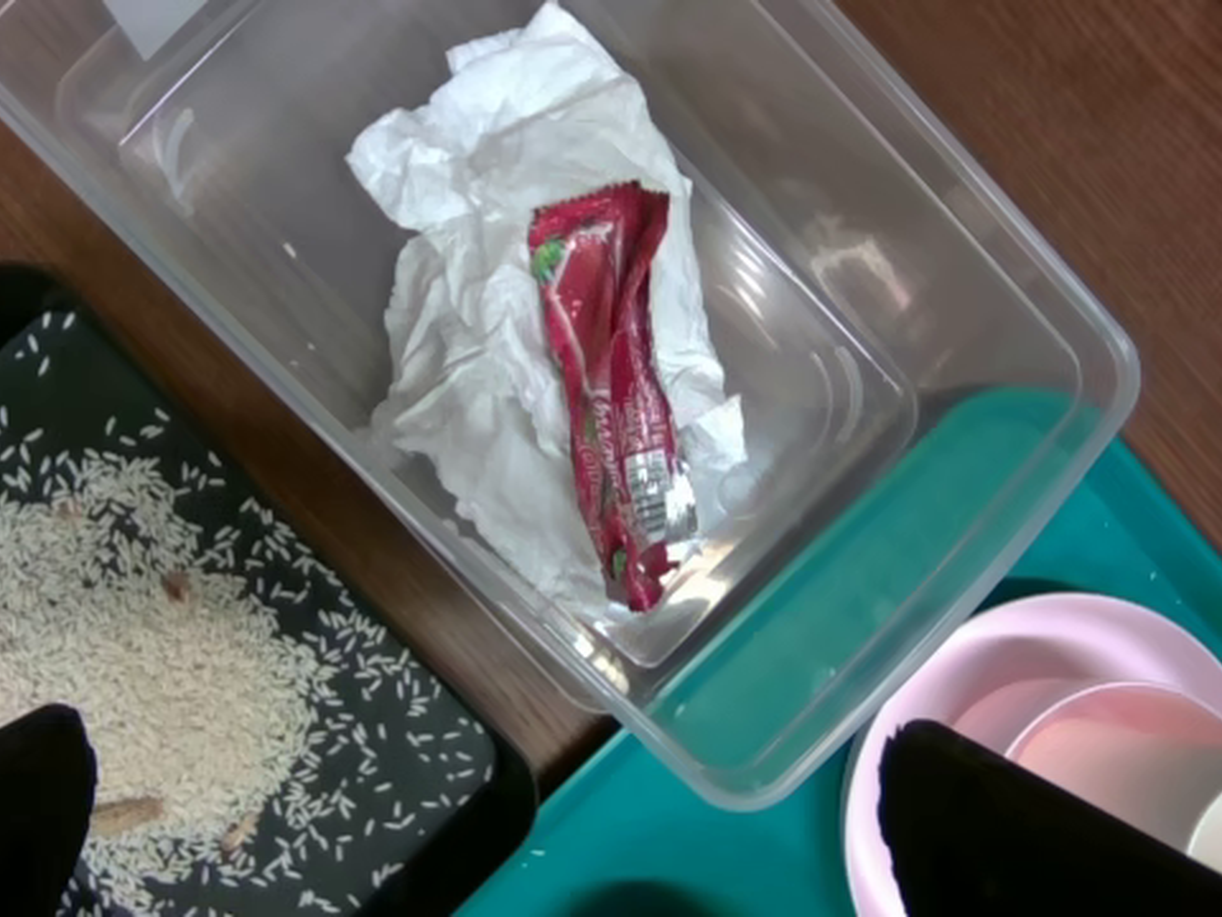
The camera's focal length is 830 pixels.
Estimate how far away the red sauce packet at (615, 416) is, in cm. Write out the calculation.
Actual size ~ 13.8 cm
Endpoints: (596, 191), (632, 610)
Size in pixels = sqrt((632 - 596)**2 + (610 - 191)**2) = 421 px
Depth = focal length * actual size / size in pixels = 830 * 13.8 / 421 = 27.2 cm
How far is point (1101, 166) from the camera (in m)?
0.362
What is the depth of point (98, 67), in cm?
30.5
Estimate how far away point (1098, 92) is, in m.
0.362
